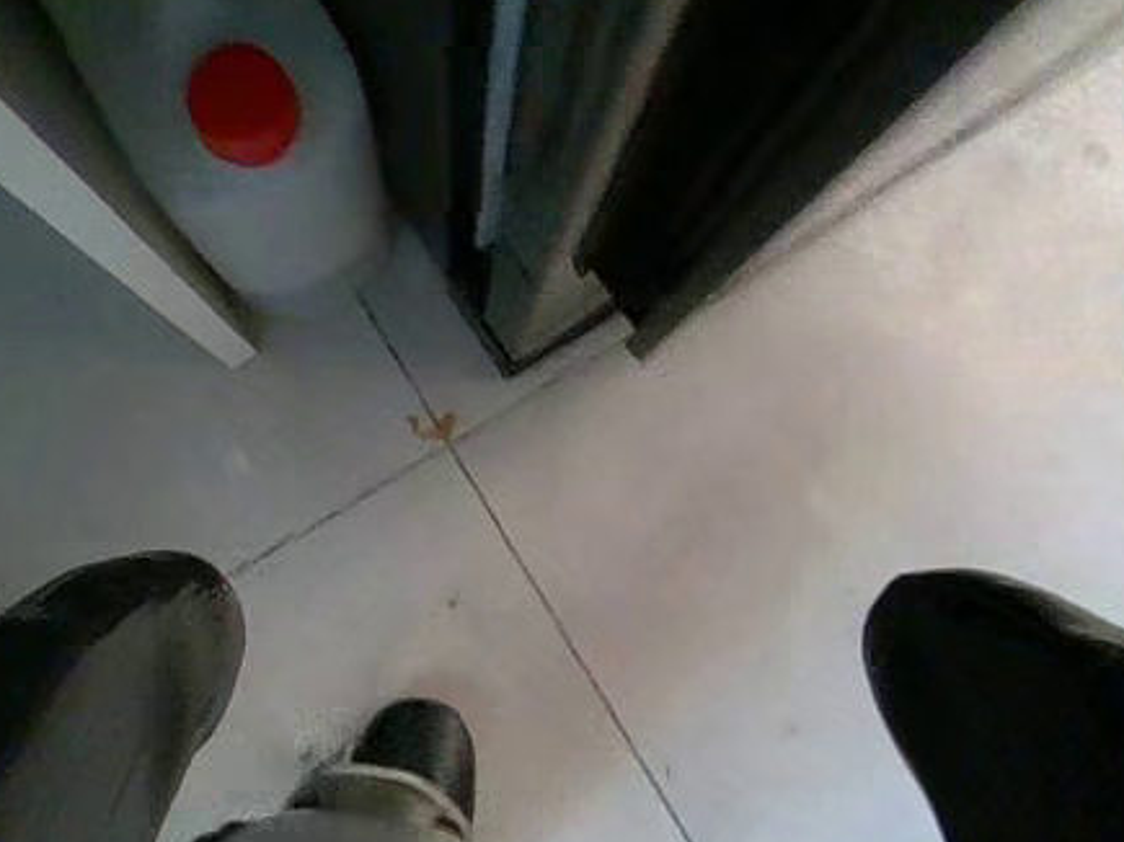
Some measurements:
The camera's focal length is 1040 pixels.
Q: Please report the distance between the lens and the red cap at column 239, row 94. In mm, please. Roughly is fine.
A: Around 391 mm.
Q: Determine the physical width of the red cap at column 239, row 94. In mm, please. Roughly is fine.
A: Best guess: 40 mm.
